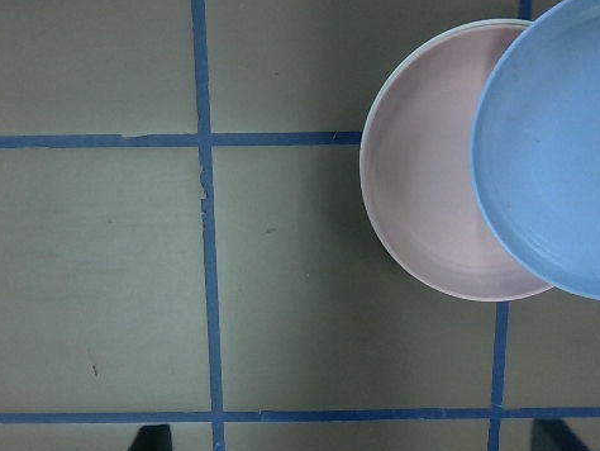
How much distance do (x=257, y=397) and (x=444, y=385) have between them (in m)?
0.16

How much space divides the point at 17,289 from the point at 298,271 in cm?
23.2

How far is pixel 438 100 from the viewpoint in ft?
1.44

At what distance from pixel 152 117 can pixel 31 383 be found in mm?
253

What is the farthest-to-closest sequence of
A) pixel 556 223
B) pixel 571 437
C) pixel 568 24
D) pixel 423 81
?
pixel 423 81, pixel 556 223, pixel 568 24, pixel 571 437

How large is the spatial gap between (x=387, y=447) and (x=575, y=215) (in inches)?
10.14

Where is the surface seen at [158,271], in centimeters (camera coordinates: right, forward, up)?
(-11.5, 47.9, -3.8)

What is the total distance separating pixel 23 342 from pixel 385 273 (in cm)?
30.9

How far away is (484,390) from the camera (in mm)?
504

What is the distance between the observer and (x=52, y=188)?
1.519 feet

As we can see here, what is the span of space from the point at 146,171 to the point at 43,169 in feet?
0.26

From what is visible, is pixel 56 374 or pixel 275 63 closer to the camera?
pixel 275 63

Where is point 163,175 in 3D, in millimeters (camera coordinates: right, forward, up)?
(-106, 460, 39)

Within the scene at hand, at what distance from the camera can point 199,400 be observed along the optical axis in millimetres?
507

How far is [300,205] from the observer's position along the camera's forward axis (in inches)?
18.37

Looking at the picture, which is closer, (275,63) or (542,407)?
(275,63)

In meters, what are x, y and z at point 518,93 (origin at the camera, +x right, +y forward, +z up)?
(0.142, 0.381, 0.086)

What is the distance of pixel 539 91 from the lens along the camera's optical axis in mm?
382

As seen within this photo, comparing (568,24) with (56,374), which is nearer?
(568,24)

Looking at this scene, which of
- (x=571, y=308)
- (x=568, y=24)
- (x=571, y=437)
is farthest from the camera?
(x=571, y=308)

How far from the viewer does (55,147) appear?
1.494ft

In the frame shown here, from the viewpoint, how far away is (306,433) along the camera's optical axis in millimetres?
514

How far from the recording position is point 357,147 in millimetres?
457
